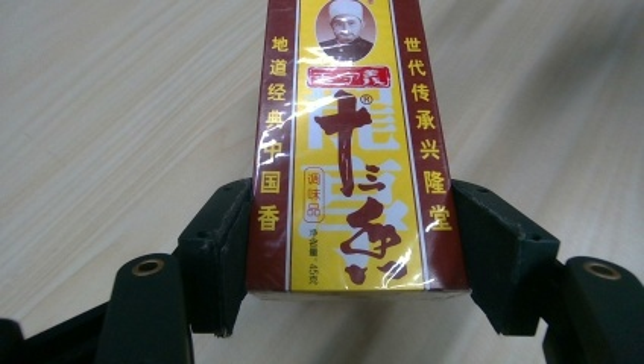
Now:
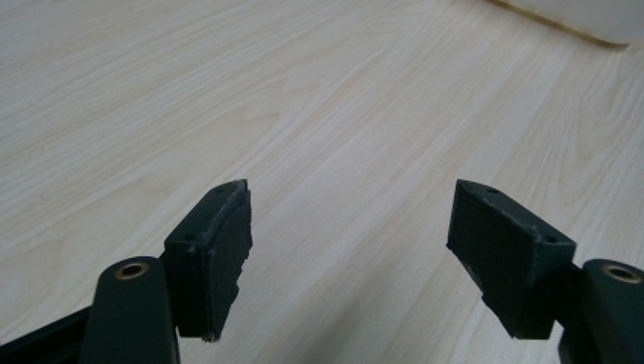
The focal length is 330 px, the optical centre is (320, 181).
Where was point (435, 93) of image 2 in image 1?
[459, 73]
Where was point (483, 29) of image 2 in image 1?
out of view
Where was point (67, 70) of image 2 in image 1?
[29, 106]
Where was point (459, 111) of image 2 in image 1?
[492, 96]
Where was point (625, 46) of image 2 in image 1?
out of view
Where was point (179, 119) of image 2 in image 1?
[153, 154]
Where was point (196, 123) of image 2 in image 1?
[171, 158]
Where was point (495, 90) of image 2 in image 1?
[542, 56]
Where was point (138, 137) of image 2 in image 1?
[111, 185]
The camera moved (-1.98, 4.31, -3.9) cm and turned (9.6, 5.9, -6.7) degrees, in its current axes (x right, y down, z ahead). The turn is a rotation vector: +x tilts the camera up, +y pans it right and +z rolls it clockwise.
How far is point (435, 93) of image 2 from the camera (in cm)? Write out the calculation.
In image 1: (459, 73)
Lens distortion: small
Corrected for the turn = (459, 73) rotated by (-9.6, -5.9, 6.7) degrees = (424, 148)
Disparity in y = 148 - 93 = 55 px
Pixels from centre = 148 - 181 = -33 px
Depth = (focal length * move down - pixels from centre * move ahead) / disparity = (330 * 4.31 - (-33) * (-3.9)) / 55 = (1422.3 - 128.7) / 55 = 1293.6 / 55 = 23.5 cm
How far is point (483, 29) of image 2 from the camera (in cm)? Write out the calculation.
In image 1: out of view, so can't triangulate
Estimated depth ~ 28.8 cm
